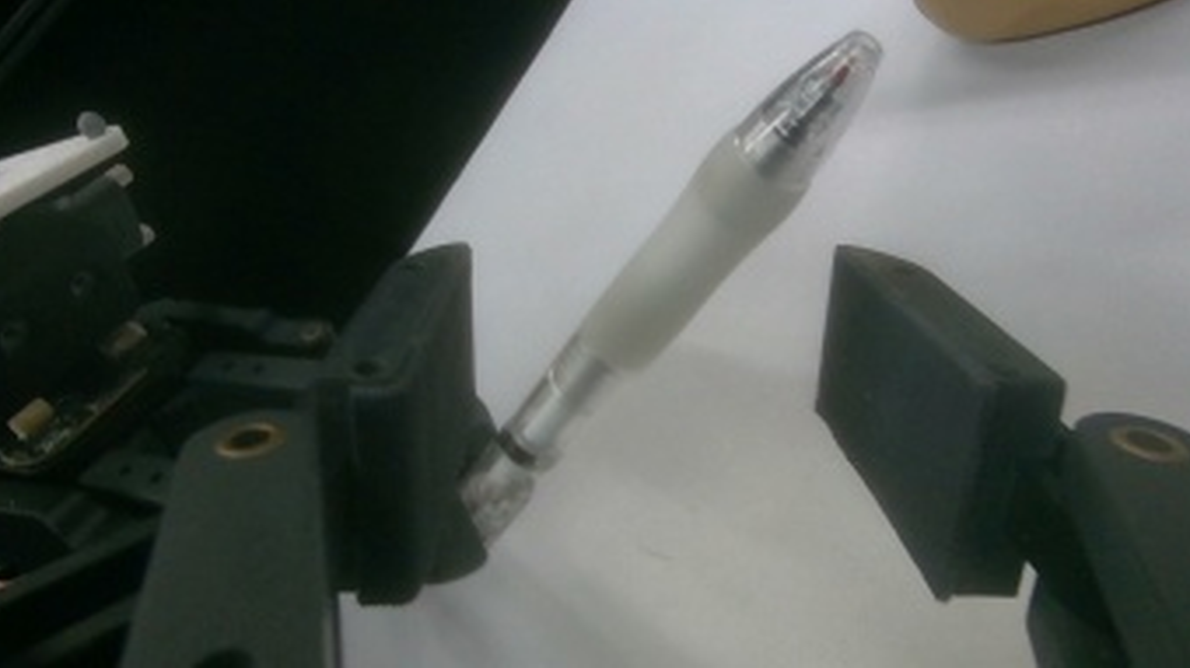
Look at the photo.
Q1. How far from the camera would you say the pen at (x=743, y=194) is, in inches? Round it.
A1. About 3 in.

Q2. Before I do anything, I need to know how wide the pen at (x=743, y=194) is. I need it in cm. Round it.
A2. Around 1 cm across.

